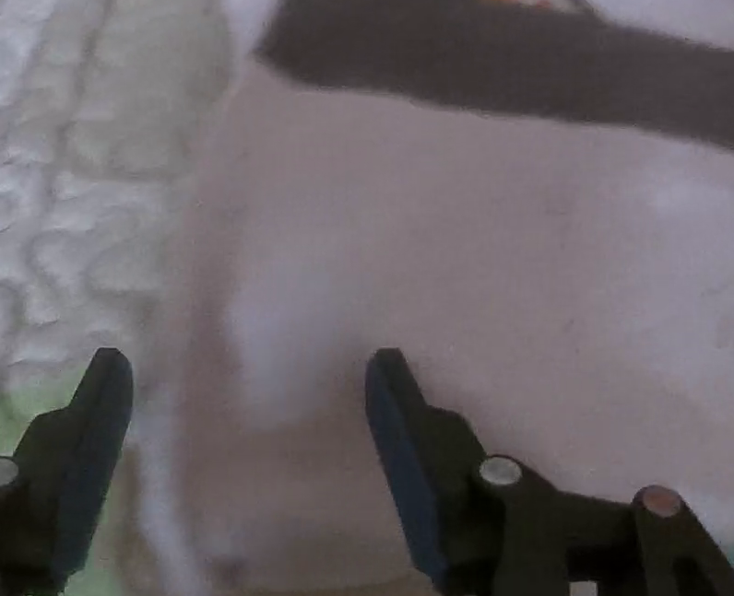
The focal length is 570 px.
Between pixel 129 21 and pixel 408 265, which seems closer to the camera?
pixel 408 265

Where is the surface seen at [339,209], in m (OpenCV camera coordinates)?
(-0.008, -0.026, 0.167)

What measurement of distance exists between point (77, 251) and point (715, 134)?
10.42 inches

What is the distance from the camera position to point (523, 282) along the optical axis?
170 millimetres

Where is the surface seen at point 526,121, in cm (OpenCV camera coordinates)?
(6.0, -6.2, 19.4)

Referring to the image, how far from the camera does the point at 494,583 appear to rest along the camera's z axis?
64 mm

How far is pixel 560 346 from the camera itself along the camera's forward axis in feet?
0.54

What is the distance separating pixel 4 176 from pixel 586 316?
0.661ft

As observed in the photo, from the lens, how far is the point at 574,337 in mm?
167

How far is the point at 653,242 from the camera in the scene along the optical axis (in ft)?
0.62

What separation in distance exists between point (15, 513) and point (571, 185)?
0.18m

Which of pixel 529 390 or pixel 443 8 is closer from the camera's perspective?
pixel 529 390

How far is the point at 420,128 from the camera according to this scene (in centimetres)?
18.3

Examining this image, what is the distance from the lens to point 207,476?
0.14 meters

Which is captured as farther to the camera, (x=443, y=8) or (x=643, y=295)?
(x=443, y=8)

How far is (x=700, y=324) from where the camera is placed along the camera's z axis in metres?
0.18

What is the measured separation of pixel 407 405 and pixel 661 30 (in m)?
0.26

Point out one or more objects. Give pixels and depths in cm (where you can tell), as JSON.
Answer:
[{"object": "dark grey band", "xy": [561, 65]}, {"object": "folded pale pink garment", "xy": [578, 287], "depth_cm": 17.5}]
